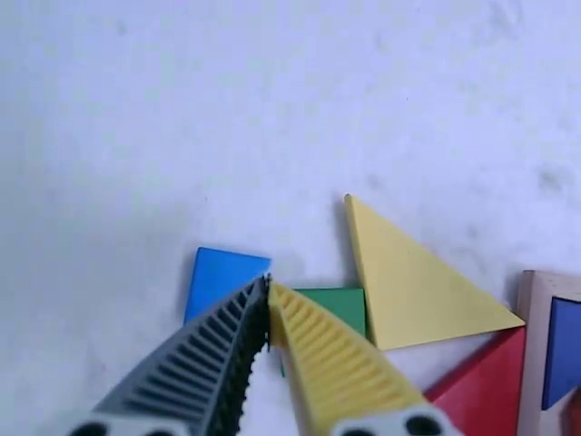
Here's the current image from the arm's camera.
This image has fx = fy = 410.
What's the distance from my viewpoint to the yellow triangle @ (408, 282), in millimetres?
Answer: The yellow triangle @ (408, 282) sits about 179 millimetres away.
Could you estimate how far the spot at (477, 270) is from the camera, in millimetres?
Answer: Depth: 191 millimetres.
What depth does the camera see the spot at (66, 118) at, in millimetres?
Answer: Roughly 184 millimetres.
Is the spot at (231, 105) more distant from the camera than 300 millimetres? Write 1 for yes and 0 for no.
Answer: 0
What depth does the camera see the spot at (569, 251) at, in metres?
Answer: Estimated at 0.197 metres.
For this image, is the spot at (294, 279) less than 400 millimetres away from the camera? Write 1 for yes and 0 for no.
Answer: 1
